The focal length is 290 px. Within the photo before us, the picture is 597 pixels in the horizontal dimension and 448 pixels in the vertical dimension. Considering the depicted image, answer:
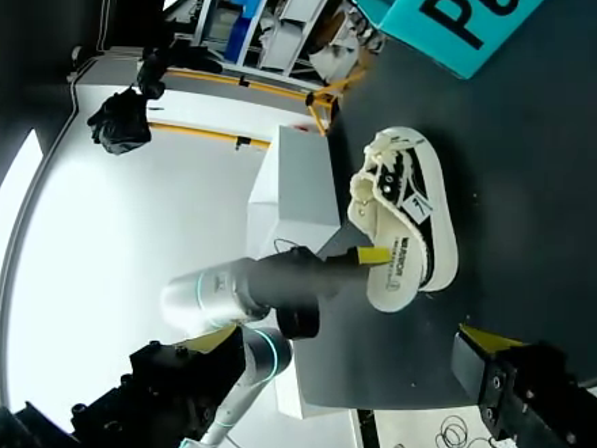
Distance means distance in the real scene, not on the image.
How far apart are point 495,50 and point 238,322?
527 mm

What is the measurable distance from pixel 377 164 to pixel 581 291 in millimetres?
285

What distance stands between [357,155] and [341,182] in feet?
0.273

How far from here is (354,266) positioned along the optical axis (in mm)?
340

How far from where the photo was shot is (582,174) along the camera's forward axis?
6.36 inches

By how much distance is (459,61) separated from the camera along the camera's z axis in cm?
28.8

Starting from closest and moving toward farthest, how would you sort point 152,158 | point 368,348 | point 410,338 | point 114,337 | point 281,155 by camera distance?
point 410,338 < point 368,348 < point 281,155 < point 114,337 < point 152,158

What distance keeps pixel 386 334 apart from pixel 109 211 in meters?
1.908

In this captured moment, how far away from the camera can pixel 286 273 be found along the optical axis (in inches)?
14.41

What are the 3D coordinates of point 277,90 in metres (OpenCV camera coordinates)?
(-0.204, -1.078, 2.156)

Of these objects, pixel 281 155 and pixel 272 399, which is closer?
pixel 281 155

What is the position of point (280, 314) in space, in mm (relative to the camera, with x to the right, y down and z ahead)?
(-26, 113, 352)

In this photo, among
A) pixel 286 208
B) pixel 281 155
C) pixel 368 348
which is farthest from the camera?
pixel 281 155

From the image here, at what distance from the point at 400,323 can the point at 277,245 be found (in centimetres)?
36.0

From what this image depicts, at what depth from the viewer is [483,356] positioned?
7.0 cm

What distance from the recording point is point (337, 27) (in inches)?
76.53

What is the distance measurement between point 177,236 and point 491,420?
1.897 m

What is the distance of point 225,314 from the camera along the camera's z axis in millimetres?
393

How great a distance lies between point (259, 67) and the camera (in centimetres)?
222.9

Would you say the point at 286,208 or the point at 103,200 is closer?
the point at 286,208

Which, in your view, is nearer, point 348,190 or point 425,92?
point 425,92

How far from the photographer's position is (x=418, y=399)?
32.9 cm

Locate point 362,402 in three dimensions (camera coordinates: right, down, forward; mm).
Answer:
(108, 338, 456)
